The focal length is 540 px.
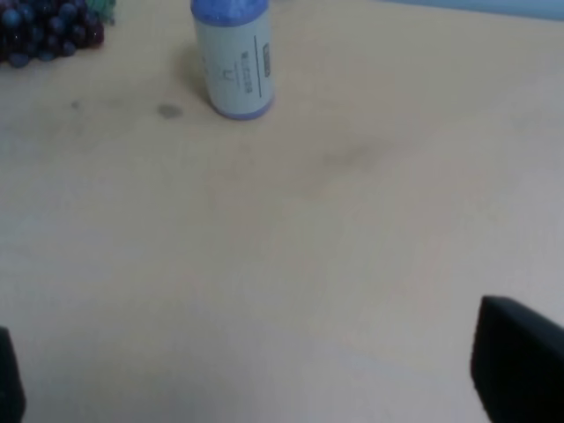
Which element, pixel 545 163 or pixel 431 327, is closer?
pixel 431 327

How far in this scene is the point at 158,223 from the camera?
440mm

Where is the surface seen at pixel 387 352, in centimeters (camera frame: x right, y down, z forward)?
(7.0, 9.0, 37.7)

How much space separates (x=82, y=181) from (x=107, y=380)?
7.11 inches

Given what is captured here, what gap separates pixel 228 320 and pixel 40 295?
142 millimetres

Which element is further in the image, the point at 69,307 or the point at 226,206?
the point at 226,206

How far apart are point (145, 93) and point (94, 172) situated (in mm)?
103

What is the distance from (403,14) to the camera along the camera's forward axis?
59.8cm

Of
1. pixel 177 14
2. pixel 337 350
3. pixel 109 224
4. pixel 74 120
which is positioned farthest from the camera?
pixel 177 14

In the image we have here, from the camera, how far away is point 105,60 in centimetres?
55.4

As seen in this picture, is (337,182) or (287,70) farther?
(287,70)

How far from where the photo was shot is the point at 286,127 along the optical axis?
0.502m

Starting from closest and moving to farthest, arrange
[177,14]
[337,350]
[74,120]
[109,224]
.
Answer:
[337,350]
[109,224]
[74,120]
[177,14]

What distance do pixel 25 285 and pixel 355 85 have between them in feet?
1.125

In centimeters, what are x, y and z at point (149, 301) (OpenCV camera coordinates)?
(-10.2, 5.8, 40.0)

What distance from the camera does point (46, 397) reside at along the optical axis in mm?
361

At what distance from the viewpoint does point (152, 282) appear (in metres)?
0.410

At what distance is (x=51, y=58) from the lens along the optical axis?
553mm

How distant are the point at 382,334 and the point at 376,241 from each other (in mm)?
79

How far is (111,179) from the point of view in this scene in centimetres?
46.7

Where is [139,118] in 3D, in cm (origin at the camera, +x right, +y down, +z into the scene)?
(-13.8, -9.8, 50.8)

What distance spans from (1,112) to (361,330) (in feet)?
1.276

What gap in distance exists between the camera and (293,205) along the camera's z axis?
45.0 centimetres
